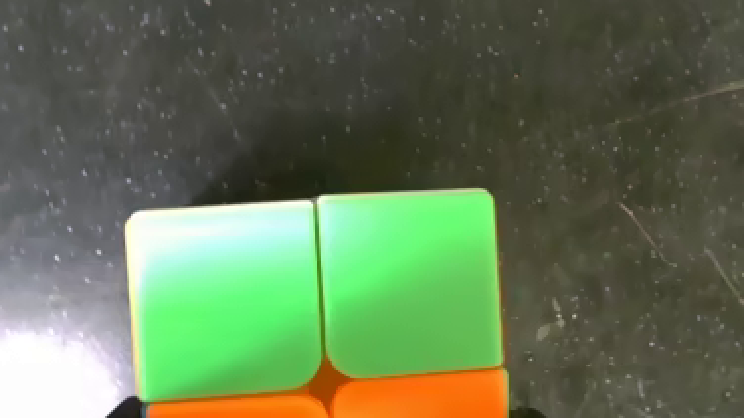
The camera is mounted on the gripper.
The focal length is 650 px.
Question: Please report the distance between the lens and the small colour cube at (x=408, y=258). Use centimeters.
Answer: About 8.9 cm.

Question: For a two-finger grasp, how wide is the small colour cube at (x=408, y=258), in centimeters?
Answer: Around 2.5 cm, I'd say.

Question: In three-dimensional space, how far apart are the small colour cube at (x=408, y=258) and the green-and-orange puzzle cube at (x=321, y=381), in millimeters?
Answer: I'd say 20 mm.

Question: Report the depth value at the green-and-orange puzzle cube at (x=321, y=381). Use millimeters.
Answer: Its depth is about 88 mm.

